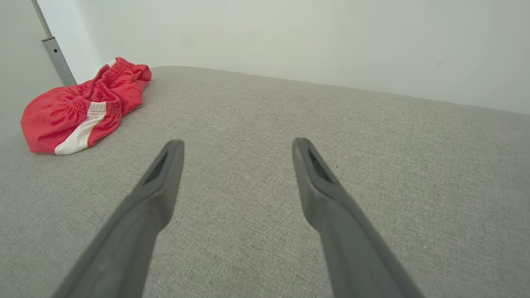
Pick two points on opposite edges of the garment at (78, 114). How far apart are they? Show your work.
Physical size ≈ 21.6 cm
Endpoints: (26, 140), (151, 79)
Apparent size = √((151 - 26)² + (140 - 79)²) = 139 px
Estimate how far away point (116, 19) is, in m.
0.893
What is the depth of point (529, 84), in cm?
41.0
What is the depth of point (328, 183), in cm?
8.5
